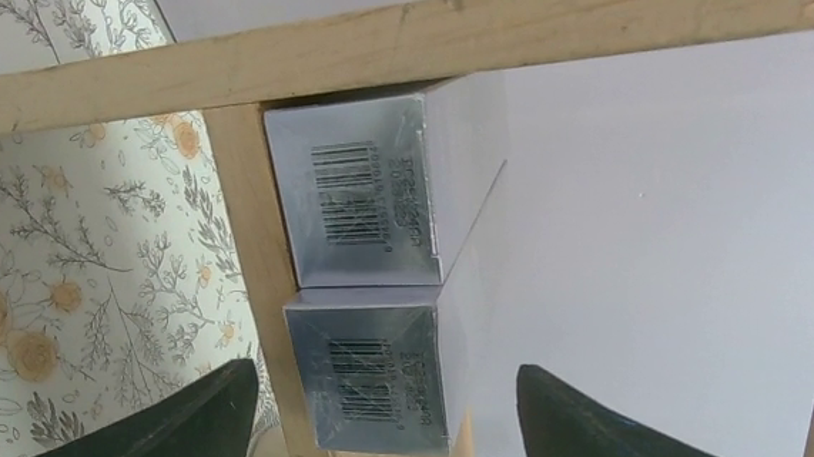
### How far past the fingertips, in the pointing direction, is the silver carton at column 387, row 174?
Approx. 20 millimetres

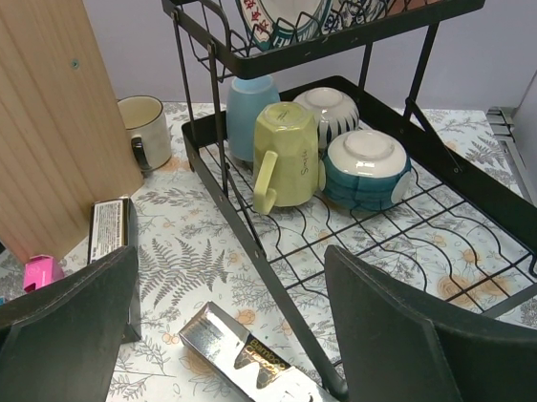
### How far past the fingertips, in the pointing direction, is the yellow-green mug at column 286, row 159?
Approx. 232 millimetres

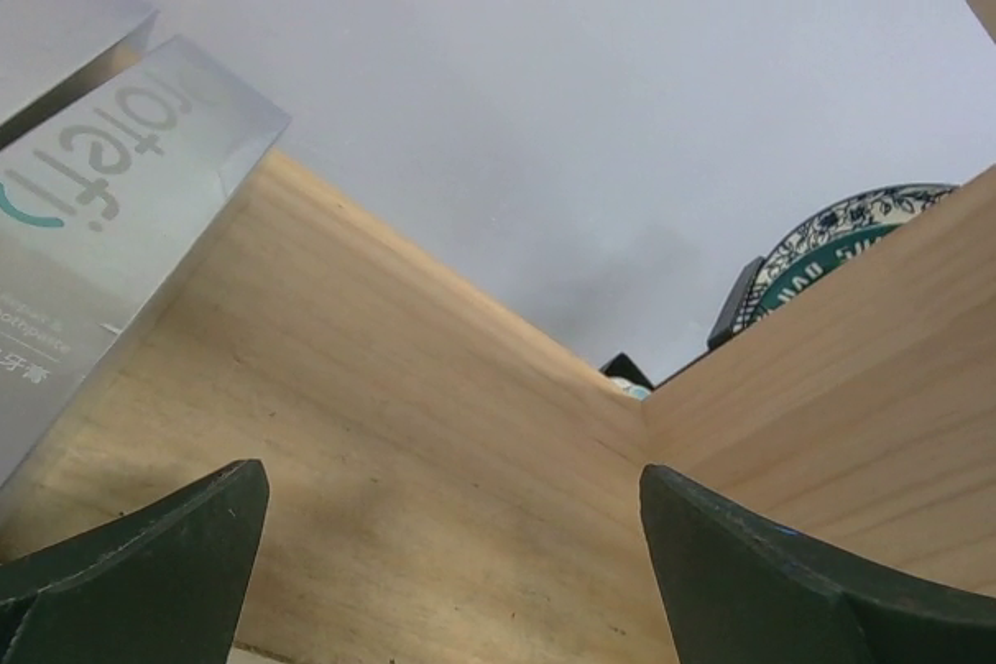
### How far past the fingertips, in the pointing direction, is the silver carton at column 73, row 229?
Approx. 37 millimetres

